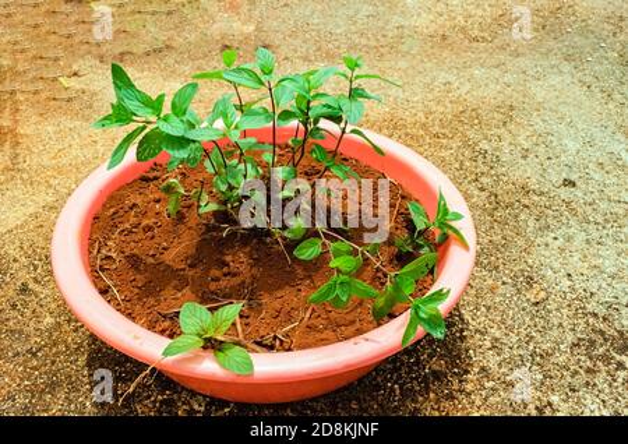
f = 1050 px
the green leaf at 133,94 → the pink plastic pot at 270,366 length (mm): 278
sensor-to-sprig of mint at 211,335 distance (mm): 955
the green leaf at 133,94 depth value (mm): 959
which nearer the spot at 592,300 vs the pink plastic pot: pink plastic pot
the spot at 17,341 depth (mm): 1154
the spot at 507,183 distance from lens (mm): 1383
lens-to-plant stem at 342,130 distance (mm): 1046
